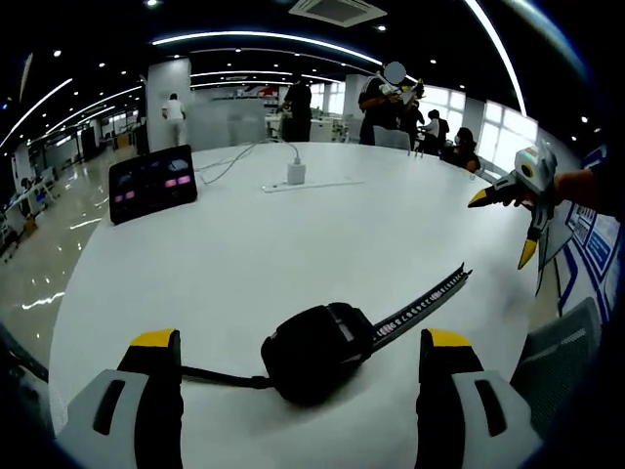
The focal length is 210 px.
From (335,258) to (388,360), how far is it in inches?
6.64

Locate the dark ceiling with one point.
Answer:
(98,40)

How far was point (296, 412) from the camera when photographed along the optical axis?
13.2 cm

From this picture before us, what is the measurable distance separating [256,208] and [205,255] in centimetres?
16.1

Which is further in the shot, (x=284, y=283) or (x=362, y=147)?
(x=362, y=147)

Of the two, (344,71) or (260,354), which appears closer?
(260,354)

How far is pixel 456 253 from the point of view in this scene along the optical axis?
34.5 centimetres

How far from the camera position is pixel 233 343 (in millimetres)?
185

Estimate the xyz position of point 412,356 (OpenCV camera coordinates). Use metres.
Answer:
(0.118, 0.133, 0.184)

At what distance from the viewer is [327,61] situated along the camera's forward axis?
12.733 feet

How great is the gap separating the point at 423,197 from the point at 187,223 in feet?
2.14

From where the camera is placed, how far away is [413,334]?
20.7cm

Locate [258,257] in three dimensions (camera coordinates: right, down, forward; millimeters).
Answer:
(-72, 28, 296)

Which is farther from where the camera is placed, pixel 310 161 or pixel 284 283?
pixel 310 161

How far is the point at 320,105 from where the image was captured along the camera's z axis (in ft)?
17.73

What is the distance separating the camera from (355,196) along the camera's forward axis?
20.00 inches

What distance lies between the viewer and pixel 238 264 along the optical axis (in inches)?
11.07

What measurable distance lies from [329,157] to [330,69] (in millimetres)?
5971
